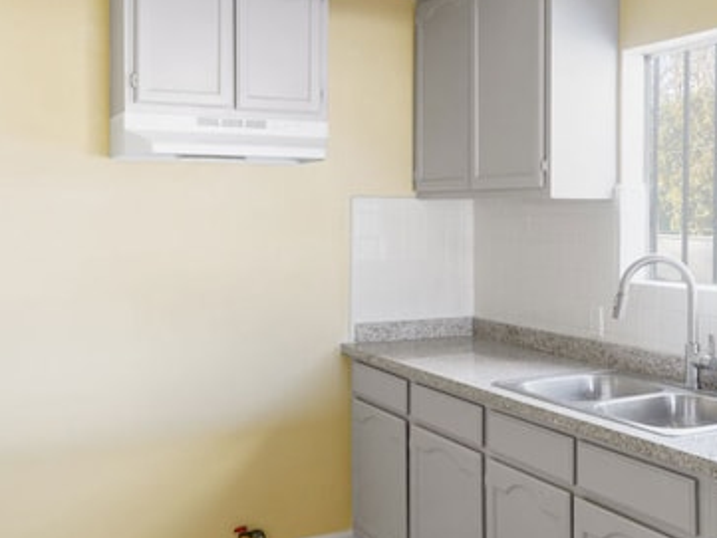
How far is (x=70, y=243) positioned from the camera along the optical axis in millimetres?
3461

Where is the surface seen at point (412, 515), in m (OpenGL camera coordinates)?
(0.20, -0.91, -3.48)

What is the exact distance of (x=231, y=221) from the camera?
3705 mm

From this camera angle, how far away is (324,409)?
392 centimetres

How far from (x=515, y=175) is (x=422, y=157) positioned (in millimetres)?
757

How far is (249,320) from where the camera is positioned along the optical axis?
12.4 ft

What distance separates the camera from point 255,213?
374 cm

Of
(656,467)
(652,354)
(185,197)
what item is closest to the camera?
(656,467)

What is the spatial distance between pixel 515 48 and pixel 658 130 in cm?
60

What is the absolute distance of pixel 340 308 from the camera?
392 centimetres

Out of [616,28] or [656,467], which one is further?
[616,28]

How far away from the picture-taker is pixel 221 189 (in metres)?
3.68

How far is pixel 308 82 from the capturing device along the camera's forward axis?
3.48 meters

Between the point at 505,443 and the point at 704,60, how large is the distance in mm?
1440

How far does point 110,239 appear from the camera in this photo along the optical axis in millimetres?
3519

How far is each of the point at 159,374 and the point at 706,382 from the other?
6.62ft

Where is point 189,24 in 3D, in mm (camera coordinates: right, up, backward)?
(-594, 866, -3278)

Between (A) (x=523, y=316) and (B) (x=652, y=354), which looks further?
(A) (x=523, y=316)

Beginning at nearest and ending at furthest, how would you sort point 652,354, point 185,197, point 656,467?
point 656,467
point 652,354
point 185,197

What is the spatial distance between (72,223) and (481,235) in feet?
5.60

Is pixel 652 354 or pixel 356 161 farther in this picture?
pixel 356 161

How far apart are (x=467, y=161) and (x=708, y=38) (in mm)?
1056

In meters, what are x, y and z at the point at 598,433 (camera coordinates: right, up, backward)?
(0.63, -0.43, -2.37)
